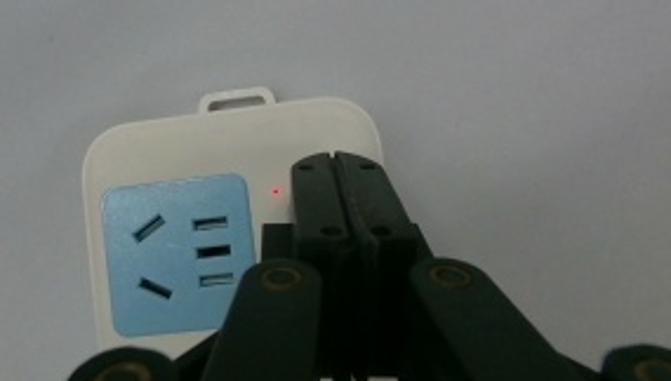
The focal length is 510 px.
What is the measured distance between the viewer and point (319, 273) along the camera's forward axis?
0.242 ft

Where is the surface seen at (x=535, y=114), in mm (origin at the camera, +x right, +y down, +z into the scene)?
(57, -22, 150)

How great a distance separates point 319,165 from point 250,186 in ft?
0.054

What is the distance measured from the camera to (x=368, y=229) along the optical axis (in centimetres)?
7.9

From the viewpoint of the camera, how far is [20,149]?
146 mm

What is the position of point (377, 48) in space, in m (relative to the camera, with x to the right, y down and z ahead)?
(0.012, -0.042, 0.149)

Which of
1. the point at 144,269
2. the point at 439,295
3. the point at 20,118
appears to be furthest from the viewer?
the point at 20,118

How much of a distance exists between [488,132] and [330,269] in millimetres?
89

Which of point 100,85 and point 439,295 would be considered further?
point 100,85

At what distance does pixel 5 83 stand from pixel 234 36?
7.2 centimetres

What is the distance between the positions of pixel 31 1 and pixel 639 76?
18.1 centimetres

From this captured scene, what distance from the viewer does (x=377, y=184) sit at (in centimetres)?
9.1

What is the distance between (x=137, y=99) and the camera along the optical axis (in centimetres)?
14.7

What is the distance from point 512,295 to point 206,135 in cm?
9.5

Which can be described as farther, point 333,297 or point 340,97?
point 340,97

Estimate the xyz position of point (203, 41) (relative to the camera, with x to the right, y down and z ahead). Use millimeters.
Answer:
(-39, -45, 147)

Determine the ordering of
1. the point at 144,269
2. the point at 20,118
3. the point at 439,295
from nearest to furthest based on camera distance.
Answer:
the point at 439,295, the point at 144,269, the point at 20,118

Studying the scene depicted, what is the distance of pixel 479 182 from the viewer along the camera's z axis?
14.9cm

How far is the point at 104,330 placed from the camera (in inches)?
4.59

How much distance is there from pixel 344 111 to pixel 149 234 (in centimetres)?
5.4

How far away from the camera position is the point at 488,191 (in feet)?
0.491

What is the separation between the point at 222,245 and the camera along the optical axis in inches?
4.62

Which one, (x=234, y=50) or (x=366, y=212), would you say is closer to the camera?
(x=366, y=212)
